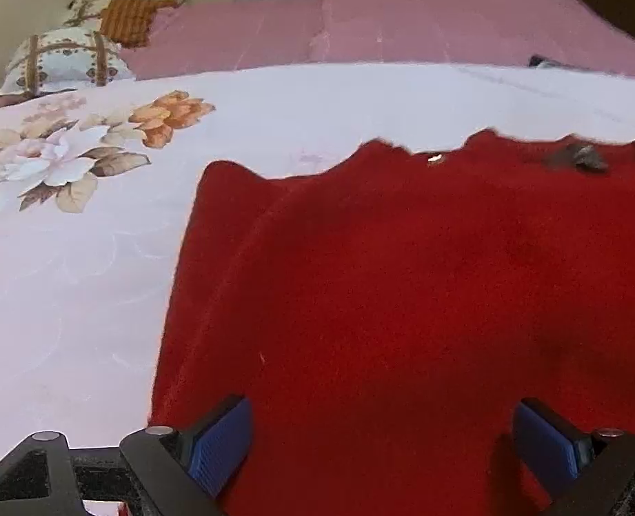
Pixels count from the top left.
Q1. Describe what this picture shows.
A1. A red garment lies spread on a white sheet with printed flowers, with two dark gripper fingers with blue pads in front and pink fabric and cushions in the background.

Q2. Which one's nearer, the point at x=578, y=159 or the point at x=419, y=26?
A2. point at x=578, y=159

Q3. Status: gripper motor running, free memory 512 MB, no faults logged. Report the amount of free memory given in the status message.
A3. The free memory is 512 MB.

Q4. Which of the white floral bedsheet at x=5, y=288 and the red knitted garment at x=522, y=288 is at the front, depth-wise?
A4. red knitted garment

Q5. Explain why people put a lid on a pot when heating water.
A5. A lid keeps the heat in, so the water boils sooner.

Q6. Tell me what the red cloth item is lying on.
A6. On a white floral sheet

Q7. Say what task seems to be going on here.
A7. The gripper seems to be about to handle or fold a piece of clothing.

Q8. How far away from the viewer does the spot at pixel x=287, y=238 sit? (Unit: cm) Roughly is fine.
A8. 21

